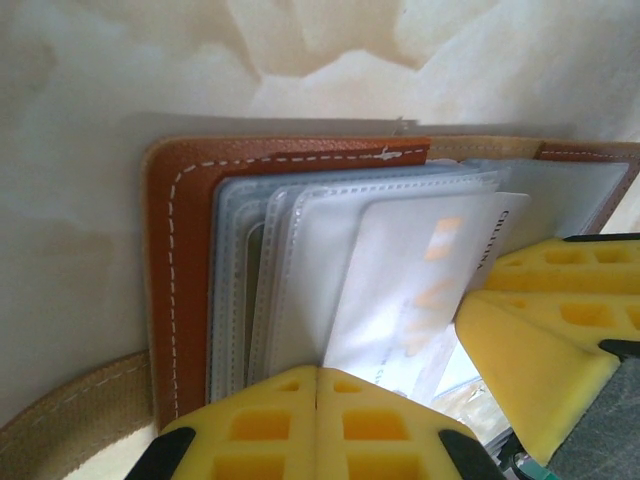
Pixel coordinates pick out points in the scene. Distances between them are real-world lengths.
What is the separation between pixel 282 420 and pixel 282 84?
59mm

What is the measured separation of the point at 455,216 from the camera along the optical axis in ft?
0.291

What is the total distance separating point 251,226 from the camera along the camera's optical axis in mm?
64

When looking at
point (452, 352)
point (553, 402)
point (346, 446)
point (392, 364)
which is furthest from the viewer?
point (452, 352)

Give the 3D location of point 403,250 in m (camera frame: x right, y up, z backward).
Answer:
(0.019, -0.002, -0.085)

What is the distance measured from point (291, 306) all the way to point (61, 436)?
0.048 meters

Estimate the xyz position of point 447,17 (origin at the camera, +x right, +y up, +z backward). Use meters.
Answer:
(0.026, 0.043, -0.074)

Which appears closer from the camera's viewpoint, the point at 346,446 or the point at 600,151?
the point at 346,446

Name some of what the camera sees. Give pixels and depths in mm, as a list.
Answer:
- pale marbled worktop (121, 60): 50 mm
- open reddish-brown leather card holder (181, 260): 64 mm
- whitish thin plastic credit card (420, 281): 95 mm

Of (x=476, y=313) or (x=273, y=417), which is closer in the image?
(x=273, y=417)

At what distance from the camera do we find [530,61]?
9.4 cm

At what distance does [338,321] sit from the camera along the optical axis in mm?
85

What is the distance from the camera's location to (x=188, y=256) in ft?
0.211

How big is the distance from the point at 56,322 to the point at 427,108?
3.17 inches

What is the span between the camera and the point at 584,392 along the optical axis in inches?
3.28

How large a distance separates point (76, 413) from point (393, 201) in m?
0.070

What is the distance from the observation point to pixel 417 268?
9.1 cm

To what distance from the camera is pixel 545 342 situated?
0.088m
